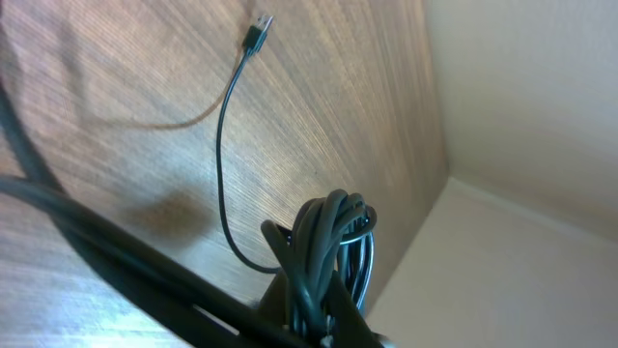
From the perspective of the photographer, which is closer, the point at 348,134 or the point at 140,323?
the point at 140,323

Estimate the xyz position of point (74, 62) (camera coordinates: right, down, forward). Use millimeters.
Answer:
(-136, -65, 179)

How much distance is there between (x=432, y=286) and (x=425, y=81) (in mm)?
517

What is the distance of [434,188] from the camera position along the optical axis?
78.8cm

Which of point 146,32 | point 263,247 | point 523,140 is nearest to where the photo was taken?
point 146,32

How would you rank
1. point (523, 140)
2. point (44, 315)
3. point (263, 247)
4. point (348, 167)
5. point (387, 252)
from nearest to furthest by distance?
1. point (44, 315)
2. point (263, 247)
3. point (348, 167)
4. point (523, 140)
5. point (387, 252)

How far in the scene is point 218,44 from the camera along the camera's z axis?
23.8 centimetres

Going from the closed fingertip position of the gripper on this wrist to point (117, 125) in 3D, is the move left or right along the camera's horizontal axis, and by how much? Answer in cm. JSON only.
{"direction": "left", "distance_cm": 12.8}

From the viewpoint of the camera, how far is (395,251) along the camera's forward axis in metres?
0.76

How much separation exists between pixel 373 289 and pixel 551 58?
0.57 m

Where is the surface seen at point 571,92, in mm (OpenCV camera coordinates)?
(361, -114, 426)

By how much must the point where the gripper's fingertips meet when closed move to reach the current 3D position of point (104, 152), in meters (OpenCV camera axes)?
(-0.137, -0.049, 0.113)

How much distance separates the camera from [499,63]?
454 mm

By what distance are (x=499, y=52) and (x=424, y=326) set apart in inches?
24.43

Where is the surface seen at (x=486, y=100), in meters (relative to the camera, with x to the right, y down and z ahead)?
(0.304, -0.129, 0.535)

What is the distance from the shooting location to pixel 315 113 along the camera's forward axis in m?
0.35

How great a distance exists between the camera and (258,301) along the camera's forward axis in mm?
408

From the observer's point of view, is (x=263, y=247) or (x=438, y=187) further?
(x=438, y=187)

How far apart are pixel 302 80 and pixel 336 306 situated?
0.28 meters

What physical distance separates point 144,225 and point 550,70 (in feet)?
1.70

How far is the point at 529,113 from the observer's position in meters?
0.50

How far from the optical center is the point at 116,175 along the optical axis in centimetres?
21.9

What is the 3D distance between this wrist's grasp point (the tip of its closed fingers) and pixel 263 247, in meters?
0.29

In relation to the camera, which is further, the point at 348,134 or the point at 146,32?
the point at 348,134

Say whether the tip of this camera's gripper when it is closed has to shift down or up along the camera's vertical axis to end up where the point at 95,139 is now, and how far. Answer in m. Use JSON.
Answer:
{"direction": "up", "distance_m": 0.057}

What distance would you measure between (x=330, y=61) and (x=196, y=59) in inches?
6.07

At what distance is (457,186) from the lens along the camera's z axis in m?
0.85
